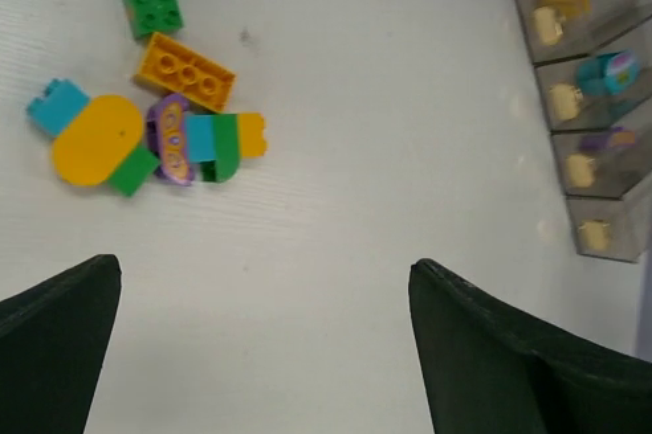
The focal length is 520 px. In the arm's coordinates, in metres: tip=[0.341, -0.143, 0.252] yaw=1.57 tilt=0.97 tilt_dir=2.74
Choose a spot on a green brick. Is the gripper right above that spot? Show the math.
Green brick: pixel (150, 3)
Where the gripper would land: (103, 228)
Offset right in the picture ≈ 0.025 m
Offset up in the picture ≈ 0.149 m
Picture right, in the arm's axes = (cos(yaw), sin(yaw)) = (cos(1.57), sin(1.57)) = (0.001, 1.000)
Picture up, in the arm's axes = (-sin(yaw), cos(yaw)) = (-1.000, 0.001)
Move = offset right * picture right + offset up * picture up = 0.025 * (0.001, 1.000) + 0.149 * (-1.000, 0.001) = (-0.149, 0.025) m
New position = tip + move = (0.341, -0.143) + (-0.149, 0.025) = (0.192, -0.118) m
Distance to move = sqrt((-0.149)^2 + 0.025^2) = 0.151 m
Lined up (within 0.02 m)? 0.151 >= 0.02, so no
